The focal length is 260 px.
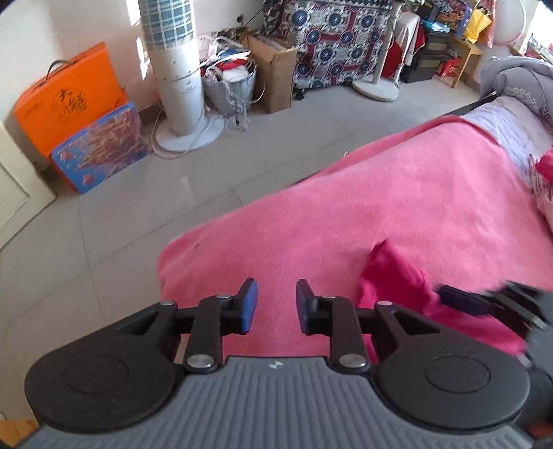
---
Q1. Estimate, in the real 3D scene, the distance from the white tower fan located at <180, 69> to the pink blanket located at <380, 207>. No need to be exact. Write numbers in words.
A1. eight hundred fifty-six millimetres

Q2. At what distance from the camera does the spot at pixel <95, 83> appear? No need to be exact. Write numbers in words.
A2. six hundred thirty-eight millimetres

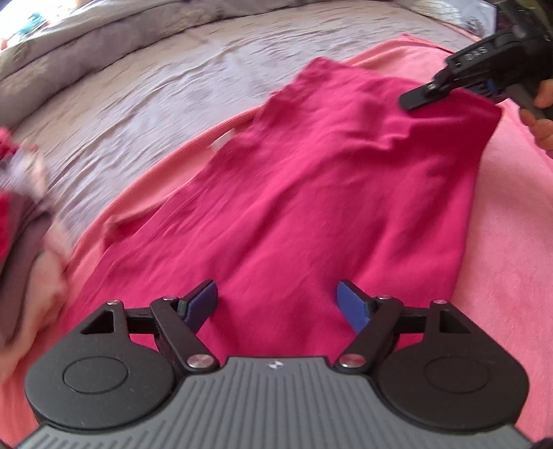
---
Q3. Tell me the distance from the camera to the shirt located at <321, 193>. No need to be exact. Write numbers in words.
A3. one hundred ninety millimetres

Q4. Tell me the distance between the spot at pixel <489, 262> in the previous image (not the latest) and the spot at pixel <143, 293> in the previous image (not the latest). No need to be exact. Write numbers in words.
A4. eight hundred twenty-nine millimetres

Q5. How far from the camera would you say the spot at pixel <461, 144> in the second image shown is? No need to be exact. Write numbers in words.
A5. one hundred ninety-nine millimetres

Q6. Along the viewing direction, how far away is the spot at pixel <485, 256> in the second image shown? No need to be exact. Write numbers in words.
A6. one hundred sixty-five millimetres

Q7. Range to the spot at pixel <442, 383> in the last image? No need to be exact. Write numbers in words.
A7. forty-five millimetres

